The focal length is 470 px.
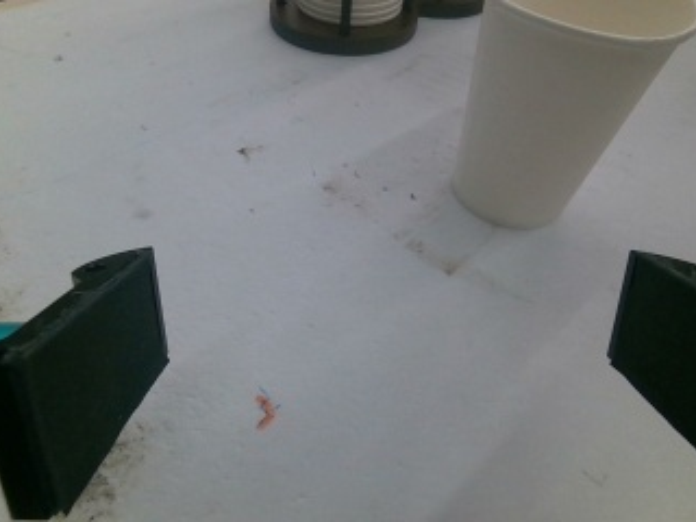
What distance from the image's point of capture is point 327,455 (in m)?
0.14

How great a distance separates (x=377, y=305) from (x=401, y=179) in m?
0.08

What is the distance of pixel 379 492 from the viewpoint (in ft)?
0.45

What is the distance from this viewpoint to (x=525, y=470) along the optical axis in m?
0.14

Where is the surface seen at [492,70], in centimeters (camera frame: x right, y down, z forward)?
(5.2, -6.9, 17.0)

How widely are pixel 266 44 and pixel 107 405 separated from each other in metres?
0.30

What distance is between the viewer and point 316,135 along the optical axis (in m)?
0.25

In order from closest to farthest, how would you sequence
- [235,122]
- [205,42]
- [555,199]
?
[555,199] → [235,122] → [205,42]

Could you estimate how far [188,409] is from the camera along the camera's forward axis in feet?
0.49

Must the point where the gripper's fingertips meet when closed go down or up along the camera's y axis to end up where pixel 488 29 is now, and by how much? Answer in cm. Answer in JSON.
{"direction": "up", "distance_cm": 8.9}

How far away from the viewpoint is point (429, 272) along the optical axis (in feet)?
0.63

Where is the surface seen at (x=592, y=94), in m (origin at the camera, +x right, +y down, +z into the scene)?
(0.081, -0.055, 0.155)

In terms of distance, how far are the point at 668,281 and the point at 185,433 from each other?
0.13 meters

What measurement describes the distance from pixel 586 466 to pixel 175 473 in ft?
0.41

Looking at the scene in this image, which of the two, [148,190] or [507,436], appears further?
[148,190]

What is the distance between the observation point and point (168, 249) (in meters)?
0.19

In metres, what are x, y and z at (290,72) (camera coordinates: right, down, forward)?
(-0.036, -0.118, 0.295)

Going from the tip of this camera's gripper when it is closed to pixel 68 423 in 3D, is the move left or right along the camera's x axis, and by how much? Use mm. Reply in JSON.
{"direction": "left", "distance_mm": 48}

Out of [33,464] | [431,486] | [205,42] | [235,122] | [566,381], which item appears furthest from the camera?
[205,42]

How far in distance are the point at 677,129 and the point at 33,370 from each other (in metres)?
0.34

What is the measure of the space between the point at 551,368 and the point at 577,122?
0.09 meters

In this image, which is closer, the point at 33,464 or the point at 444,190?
the point at 33,464

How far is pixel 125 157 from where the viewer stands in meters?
0.23

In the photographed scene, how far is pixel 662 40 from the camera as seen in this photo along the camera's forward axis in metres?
0.14

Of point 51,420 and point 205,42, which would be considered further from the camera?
point 205,42

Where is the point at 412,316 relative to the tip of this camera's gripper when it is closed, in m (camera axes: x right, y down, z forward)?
(0.015, 0.013, 0.065)

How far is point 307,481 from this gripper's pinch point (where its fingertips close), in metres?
0.07
